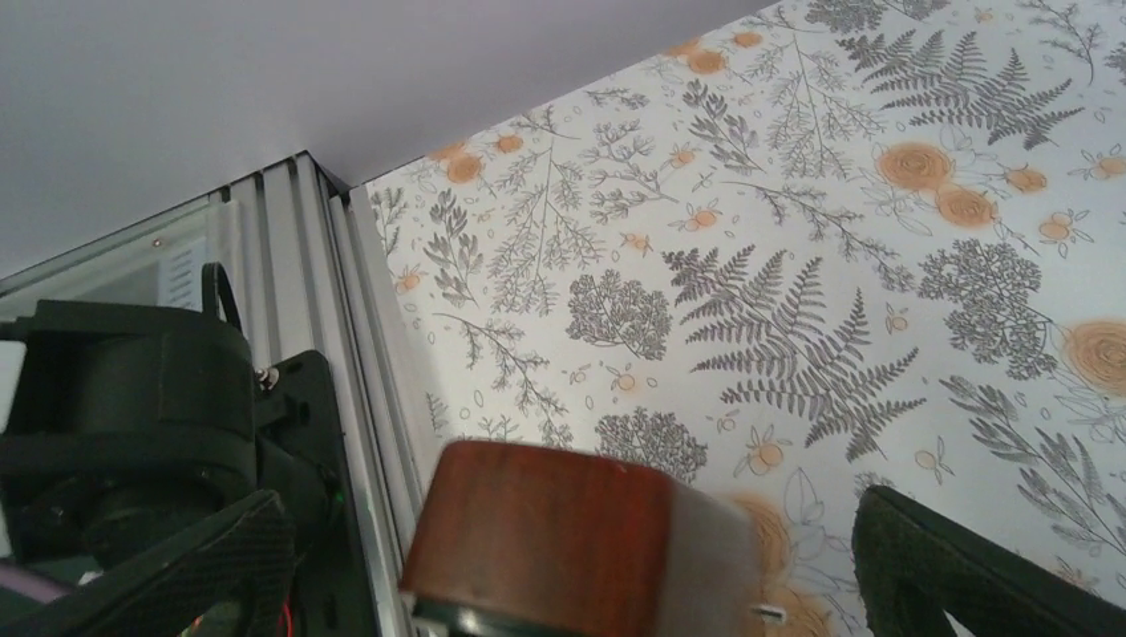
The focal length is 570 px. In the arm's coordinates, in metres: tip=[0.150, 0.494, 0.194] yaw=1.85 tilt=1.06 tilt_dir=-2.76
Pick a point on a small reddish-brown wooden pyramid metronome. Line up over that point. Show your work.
Small reddish-brown wooden pyramid metronome: pixel (572, 547)
Where the gripper would land: (576, 526)
Error right in the picture ≈ 0.002 m
Error up in the picture ≈ -0.007 m
Picture right, in the arm's axes = (cos(yaw), sin(yaw)) = (cos(1.85), sin(1.85)) = (-0.276, 0.961)
Picture up, in the arm's axes = (-sin(yaw), cos(yaw)) = (-0.961, -0.276)
Move = error right · picture right + error up · picture up = 0.002 · (-0.276, 0.961) + (-0.007) · (-0.961, -0.276) = (0.006, 0.004) m
New position = tip + move = (0.150, 0.494) + (0.006, 0.004) = (0.156, 0.498) m
Distance to move = √(0.006² + 0.004²) = 0.007 m
Lined up already (within 0.02 m)? 0.007 < 0.02, so yes
